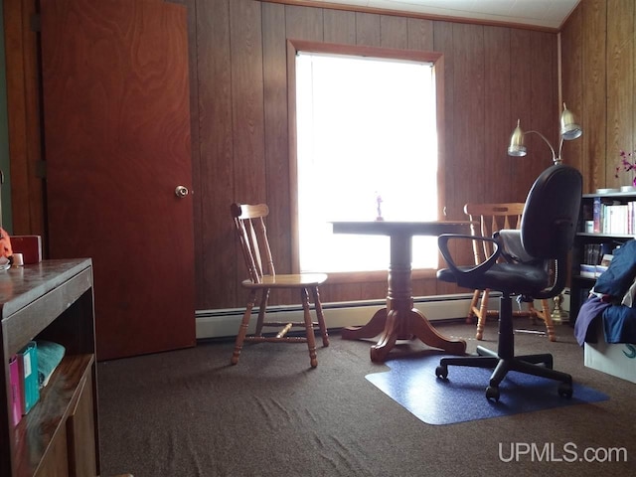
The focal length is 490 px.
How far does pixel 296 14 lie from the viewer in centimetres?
322

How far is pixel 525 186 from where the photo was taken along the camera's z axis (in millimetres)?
3771

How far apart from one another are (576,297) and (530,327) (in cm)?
42

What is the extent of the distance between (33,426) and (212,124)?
2.44 metres

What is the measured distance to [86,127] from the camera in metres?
2.61

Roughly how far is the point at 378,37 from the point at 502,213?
4.90 feet

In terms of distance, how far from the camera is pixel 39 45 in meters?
2.56

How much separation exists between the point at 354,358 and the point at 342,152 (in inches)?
57.3

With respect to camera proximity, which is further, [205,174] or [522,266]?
[205,174]

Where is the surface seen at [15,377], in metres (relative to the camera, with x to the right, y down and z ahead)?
(-0.54, 0.25, 0.86)

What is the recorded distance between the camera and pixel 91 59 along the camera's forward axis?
2609 mm

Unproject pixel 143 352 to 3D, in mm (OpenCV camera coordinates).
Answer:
(-983, 641, 2734)

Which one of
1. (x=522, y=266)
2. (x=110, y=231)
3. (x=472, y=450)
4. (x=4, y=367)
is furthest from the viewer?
(x=110, y=231)

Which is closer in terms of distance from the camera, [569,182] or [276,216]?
[569,182]

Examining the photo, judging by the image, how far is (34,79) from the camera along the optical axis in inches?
101

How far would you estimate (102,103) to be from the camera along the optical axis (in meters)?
2.64

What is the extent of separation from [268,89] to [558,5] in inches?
90.5

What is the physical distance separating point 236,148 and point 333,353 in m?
1.43

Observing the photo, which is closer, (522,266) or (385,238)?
(522,266)

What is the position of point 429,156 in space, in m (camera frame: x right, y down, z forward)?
(0.82, -0.60, 3.56)

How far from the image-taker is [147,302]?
9.04 ft

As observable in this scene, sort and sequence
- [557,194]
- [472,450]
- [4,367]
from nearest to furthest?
[4,367]
[472,450]
[557,194]

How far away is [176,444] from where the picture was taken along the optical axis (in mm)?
1616
